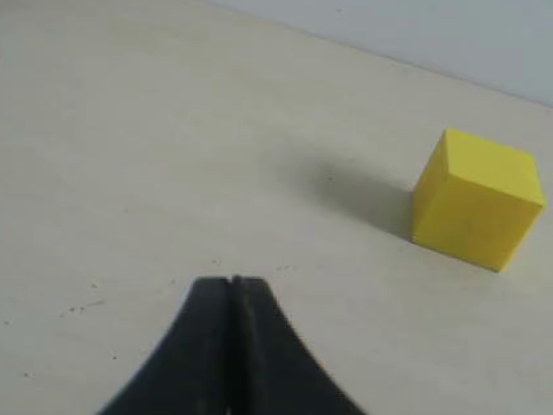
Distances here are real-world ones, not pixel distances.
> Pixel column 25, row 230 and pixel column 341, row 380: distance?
19.0 centimeters
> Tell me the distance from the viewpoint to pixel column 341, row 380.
33.7 centimeters
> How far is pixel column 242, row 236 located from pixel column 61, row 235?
10.9 centimeters
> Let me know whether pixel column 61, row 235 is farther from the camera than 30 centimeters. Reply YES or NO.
YES
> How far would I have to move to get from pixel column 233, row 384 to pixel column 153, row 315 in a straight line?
24.6 centimeters
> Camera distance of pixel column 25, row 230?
35.4 centimeters
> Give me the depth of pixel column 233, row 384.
9.7 centimeters
